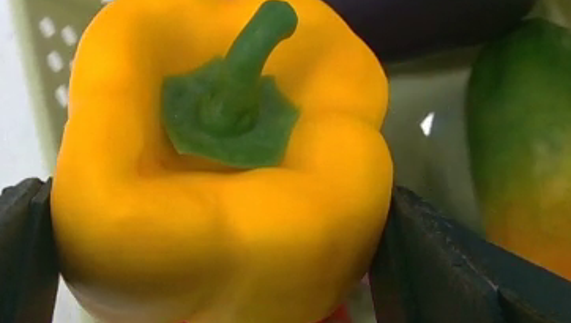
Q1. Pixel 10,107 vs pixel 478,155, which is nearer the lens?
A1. pixel 478,155

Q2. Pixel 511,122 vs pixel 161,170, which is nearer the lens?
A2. pixel 161,170

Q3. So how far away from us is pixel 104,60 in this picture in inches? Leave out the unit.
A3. 4.9

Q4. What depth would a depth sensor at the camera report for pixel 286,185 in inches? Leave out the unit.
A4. 4.8

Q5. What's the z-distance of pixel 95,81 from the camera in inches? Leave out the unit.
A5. 4.8

